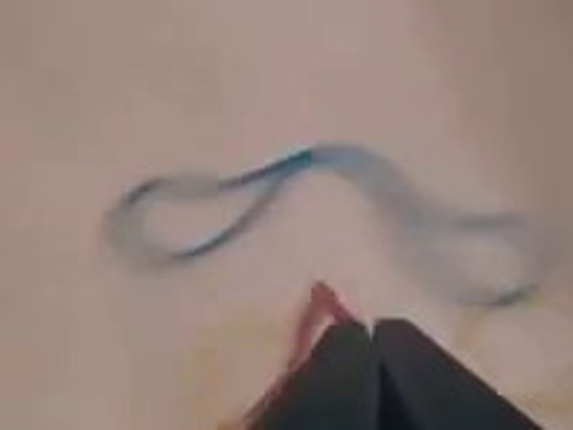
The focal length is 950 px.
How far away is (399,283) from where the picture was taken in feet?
0.991

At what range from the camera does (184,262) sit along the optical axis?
309 mm

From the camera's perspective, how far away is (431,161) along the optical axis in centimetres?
31.2

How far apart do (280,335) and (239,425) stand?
0.031 m

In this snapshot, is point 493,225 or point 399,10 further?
point 399,10

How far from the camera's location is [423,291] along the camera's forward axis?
0.987 feet

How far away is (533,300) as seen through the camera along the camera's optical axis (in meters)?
0.298

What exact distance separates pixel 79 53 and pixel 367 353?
260 millimetres

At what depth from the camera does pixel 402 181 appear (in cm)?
31.1

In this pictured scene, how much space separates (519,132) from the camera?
12.31 inches

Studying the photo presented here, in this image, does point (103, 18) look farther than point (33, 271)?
Yes

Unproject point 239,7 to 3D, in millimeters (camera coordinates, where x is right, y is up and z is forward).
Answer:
(-17, 73, 332)

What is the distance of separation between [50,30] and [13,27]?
0.014 metres

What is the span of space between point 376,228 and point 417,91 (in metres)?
0.049

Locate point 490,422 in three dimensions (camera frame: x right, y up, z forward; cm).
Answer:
(1.7, -1.7, 7.9)

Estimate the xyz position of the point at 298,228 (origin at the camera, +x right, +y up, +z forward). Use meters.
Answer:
(0.004, -0.004, 0.309)

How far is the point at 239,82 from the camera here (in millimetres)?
324

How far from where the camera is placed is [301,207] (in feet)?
1.021

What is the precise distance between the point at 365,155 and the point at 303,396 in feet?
0.773

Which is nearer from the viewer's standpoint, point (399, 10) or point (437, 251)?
point (437, 251)

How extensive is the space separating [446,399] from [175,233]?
234 mm
